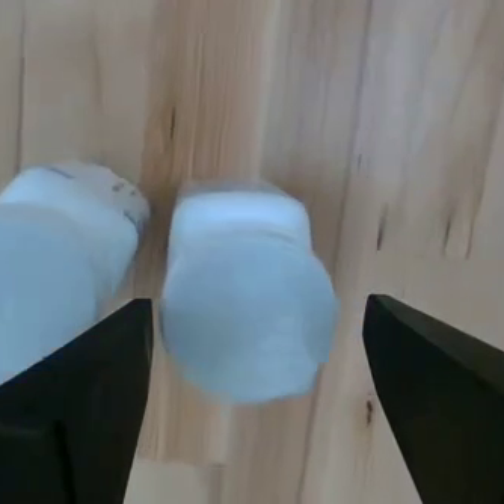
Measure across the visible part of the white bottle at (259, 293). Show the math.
Physical span: about 3.6 cm
Endpoints: (163, 293), (334, 293)
Span in the image = 334 - 163 = 171 px
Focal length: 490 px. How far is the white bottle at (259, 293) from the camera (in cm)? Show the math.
Distance = focal length * physical span / span in the image = 490 * 3.6 / 171 = 10.3 cm
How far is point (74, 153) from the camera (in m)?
0.18
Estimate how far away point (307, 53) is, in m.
0.17
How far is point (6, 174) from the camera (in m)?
0.18
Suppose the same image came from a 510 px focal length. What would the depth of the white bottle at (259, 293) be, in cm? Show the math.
Distance = focal length * physical span / span in the image = 510 * 3.6 / 171 = 10.7 cm
